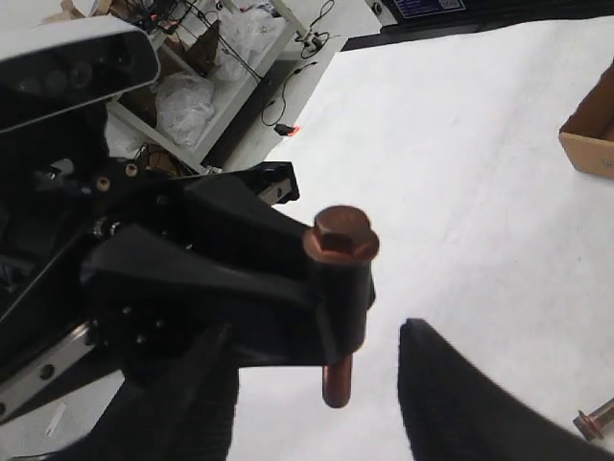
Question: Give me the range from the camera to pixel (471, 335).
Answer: 40.2 cm.

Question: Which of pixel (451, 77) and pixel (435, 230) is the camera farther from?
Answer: Pixel (451, 77).

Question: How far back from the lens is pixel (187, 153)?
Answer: 255.4 cm.

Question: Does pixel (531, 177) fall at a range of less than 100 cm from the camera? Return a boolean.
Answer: True

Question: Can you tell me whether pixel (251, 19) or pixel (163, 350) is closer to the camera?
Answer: Pixel (163, 350).

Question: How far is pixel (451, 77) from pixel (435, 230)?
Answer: 22.3 cm.

